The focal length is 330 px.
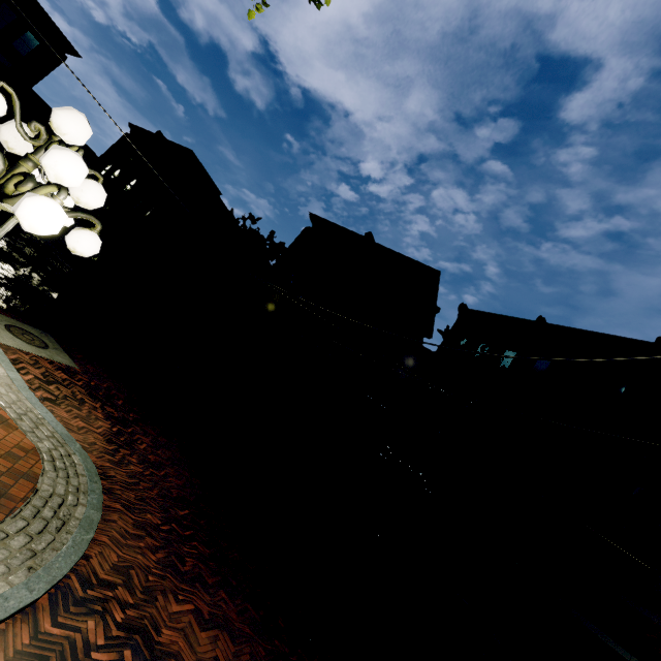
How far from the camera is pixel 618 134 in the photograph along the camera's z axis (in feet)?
242

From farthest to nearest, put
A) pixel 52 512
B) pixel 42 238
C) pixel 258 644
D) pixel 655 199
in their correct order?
1. pixel 655 199
2. pixel 42 238
3. pixel 258 644
4. pixel 52 512

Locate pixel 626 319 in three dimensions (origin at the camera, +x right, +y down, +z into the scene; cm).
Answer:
(6329, -232, 7069)

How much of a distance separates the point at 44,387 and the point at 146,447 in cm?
248

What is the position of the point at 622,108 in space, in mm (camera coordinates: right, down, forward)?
(64556, -49017, 73125)

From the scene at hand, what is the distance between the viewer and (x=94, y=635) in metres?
3.42

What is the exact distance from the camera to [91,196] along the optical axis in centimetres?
265

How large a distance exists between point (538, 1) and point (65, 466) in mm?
120525

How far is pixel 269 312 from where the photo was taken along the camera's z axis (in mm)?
24531

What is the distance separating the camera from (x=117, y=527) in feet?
16.5

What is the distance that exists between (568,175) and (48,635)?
10527 cm

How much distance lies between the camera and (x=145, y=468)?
704 centimetres

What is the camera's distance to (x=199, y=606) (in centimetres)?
473

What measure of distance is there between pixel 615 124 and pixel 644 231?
2554 cm

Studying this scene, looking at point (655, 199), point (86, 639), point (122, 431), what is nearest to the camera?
point (86, 639)

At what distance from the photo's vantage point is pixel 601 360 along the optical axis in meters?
3.03

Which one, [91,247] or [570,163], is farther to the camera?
[570,163]

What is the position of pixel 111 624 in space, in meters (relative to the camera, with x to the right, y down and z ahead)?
(-2.42, 3.24, 3.64)

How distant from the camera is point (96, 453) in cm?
630

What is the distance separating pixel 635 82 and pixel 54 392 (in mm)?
110891

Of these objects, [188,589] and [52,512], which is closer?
[52,512]

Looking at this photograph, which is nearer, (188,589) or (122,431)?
(188,589)

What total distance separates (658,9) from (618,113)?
18.5 meters
